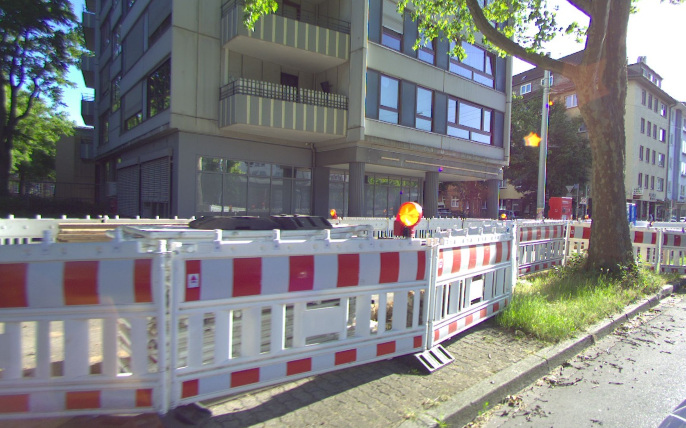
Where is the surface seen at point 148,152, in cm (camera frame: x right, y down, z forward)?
(-754, -229, 1602)

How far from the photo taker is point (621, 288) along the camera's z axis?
6.51m

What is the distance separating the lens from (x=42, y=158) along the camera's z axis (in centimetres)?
6274

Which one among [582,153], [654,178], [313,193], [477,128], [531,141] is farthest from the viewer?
[654,178]

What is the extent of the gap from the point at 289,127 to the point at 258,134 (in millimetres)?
1798

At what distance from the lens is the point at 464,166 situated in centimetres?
1896

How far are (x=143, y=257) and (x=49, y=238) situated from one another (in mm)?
7677

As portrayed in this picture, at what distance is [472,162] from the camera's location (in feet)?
63.5

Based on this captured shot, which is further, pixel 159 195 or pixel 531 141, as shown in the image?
pixel 531 141

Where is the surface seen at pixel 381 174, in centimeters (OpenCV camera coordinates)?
(207, -207, 2197)

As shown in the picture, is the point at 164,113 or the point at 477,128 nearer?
the point at 164,113

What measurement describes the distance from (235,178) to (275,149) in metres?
2.00

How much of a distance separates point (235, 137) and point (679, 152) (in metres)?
55.8

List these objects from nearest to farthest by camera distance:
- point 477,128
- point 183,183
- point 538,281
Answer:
point 538,281, point 183,183, point 477,128

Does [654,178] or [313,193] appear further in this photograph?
[654,178]

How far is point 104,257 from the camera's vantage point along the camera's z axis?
2.42 m

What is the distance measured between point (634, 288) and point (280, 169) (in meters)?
12.4

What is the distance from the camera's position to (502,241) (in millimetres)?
5064

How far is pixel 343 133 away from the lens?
15.1 m

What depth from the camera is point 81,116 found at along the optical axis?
28.3 meters

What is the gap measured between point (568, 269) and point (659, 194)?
156ft

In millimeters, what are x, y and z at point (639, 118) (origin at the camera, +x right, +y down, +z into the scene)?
(29051, -8992, 38896)

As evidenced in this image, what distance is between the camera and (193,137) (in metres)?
14.0
